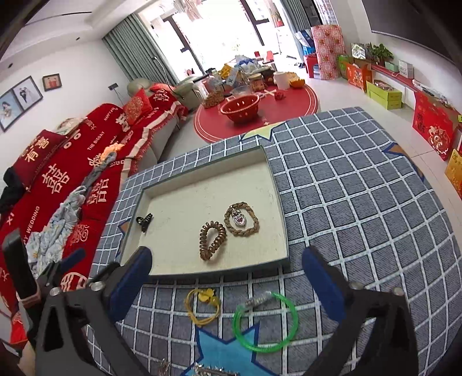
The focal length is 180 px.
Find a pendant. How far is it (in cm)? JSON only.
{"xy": [239, 219], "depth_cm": 26.2}
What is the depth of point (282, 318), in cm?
15.9
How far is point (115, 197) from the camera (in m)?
0.951
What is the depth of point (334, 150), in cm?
27.4
